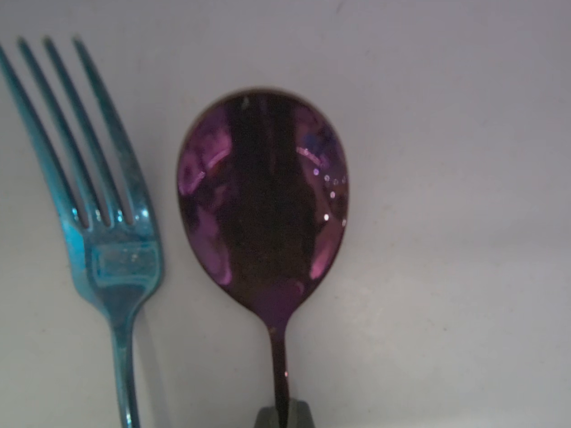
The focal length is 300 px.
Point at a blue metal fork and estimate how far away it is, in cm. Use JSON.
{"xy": [116, 256], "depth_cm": 7.5}
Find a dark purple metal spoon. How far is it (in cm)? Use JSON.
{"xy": [261, 160], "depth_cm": 7.3}
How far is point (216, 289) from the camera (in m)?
0.082
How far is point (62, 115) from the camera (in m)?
0.068
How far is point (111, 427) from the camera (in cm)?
8.8
